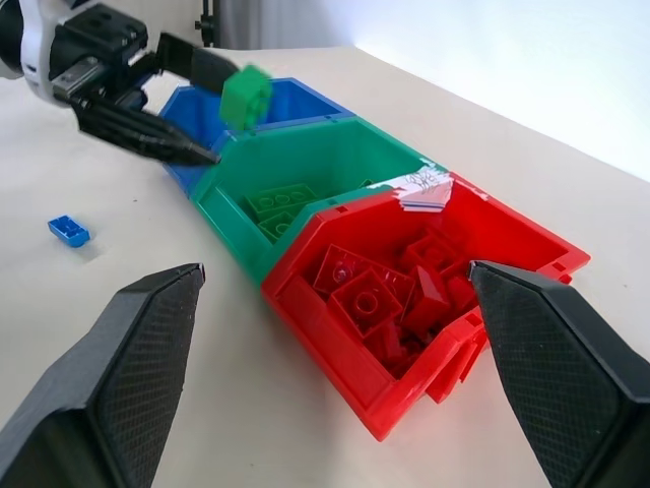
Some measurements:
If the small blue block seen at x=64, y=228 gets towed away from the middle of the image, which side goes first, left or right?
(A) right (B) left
(B) left
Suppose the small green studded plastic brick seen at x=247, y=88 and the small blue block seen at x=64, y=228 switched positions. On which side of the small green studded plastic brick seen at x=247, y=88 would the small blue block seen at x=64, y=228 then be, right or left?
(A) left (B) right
(B) right
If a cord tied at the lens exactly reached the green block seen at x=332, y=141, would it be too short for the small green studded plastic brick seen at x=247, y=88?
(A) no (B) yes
(A) no
